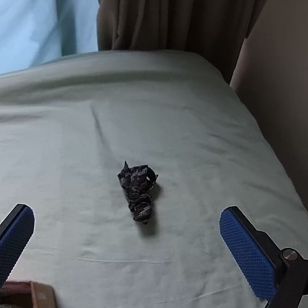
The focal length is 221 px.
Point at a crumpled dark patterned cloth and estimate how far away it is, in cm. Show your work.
Pixel: (137, 191)
Edge pixels: (131, 213), (139, 165)
Apparent size = sqrt((139 - 131)**2 + (213 - 165)**2) = 49 px
Real size ~ 8.7 cm
Distance from the camera = focal length * real size / apparent size = 221 * 8.7 / 49 = 39.2 cm
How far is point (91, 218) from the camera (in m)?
0.37
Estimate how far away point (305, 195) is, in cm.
48.2
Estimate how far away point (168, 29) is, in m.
0.64
